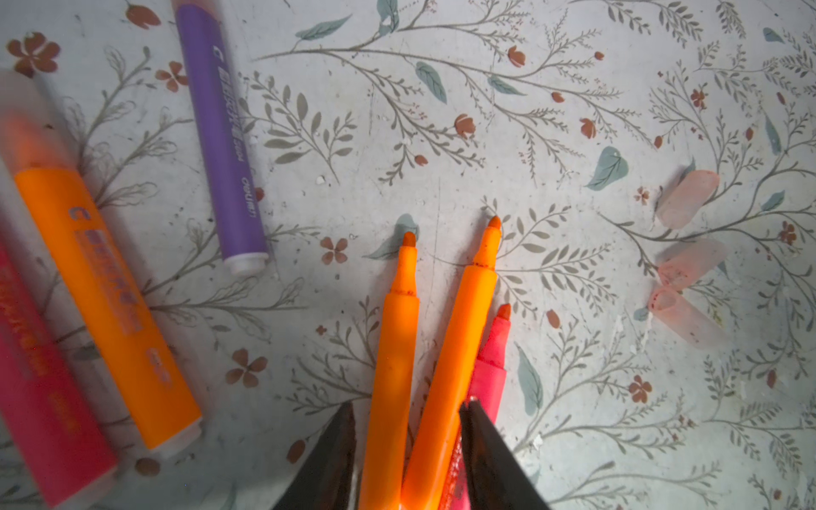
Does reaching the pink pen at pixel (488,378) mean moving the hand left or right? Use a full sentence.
Relative to the gripper, the pink pen at pixel (488,378) is on the right.

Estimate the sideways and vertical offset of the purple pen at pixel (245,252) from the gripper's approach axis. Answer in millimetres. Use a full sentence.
To center the purple pen at pixel (245,252) on the tool axis, the gripper moves 59 mm left and 42 mm up.

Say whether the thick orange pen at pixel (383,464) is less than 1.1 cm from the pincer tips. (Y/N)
N.

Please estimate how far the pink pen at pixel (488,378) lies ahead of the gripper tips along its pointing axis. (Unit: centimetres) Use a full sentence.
Along the tool axis, the pink pen at pixel (488,378) sits beyond the tool tip by 2.3 cm.

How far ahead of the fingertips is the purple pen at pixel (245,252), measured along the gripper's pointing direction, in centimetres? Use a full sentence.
Ignoring sideways offset, the purple pen at pixel (245,252) is ahead of the fingertips along the gripper's pointing direction by 3.1 cm.

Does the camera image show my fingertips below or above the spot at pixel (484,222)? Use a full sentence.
In the camera image, the fingertips are below the spot at pixel (484,222).

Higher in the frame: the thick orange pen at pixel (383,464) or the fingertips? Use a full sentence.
The fingertips are higher in the frame.

